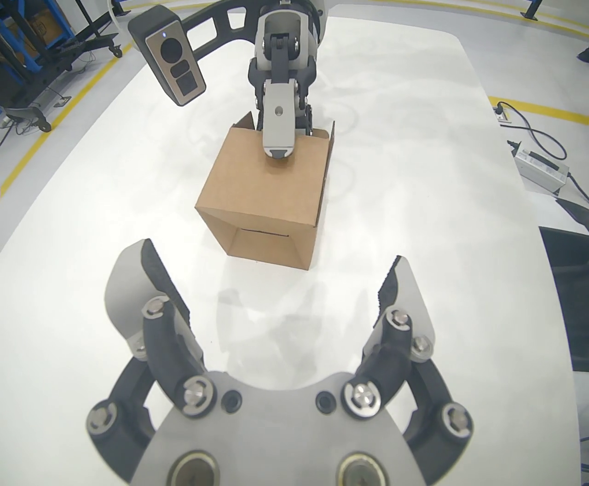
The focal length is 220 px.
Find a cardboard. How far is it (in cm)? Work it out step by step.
Position in the image: (260, 205)
Edges: (208, 176), (322, 197)
Span in pixels = √((322 − 208)² + (197 − 176)²) = 116 px
Real span ≈ 8.2 cm
Depth = focal length × real span ÷ span in pixels = 220 × 8.2 ÷ 116 = 15.6 cm
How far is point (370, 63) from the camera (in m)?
0.363
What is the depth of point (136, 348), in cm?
7.5
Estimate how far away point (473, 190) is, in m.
0.241
